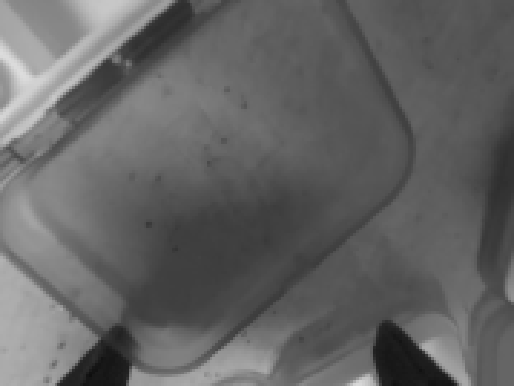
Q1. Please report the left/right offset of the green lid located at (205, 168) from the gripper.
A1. left: 0.011 m

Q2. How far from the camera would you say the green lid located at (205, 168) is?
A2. 0.088 m

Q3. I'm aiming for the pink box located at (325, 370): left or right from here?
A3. right

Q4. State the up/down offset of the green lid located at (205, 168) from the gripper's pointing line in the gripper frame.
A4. up: 0.045 m

